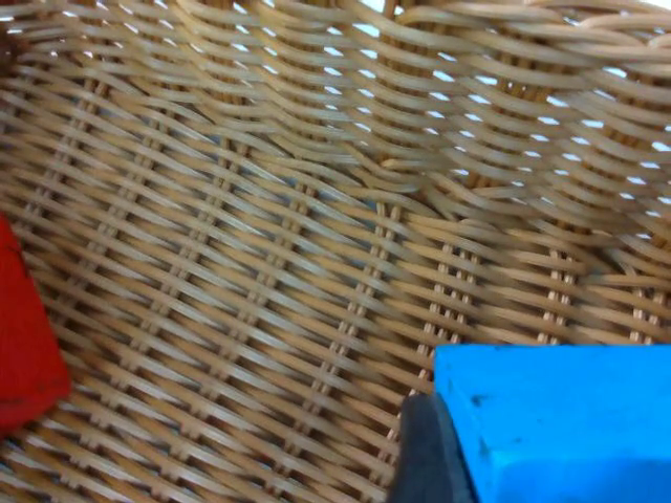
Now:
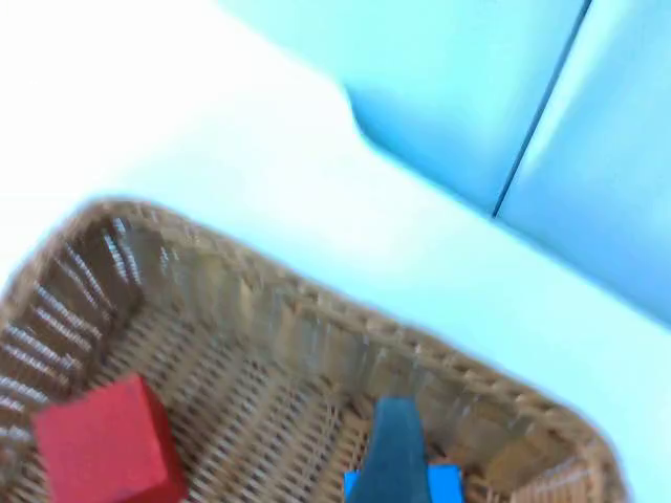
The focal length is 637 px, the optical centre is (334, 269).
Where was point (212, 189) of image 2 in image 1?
out of view
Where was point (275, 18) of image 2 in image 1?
out of view
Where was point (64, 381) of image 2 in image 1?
out of view
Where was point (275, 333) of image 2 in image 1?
[257, 64]
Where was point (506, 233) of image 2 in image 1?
out of view
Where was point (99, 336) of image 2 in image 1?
out of view
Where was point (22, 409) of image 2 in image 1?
out of view
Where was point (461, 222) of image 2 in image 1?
out of view
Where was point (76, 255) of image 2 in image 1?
out of view
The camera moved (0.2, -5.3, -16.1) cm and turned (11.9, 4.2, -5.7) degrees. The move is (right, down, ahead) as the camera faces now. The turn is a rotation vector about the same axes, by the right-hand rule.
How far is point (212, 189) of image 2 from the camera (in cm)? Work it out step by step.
Same point in image 1: out of view, so can't triangulate
Depth by eye ≈ 39.8 cm
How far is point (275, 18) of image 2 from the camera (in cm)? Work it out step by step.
Same point in image 1: out of view, so can't triangulate
Depth by eye ≈ 42.3 cm
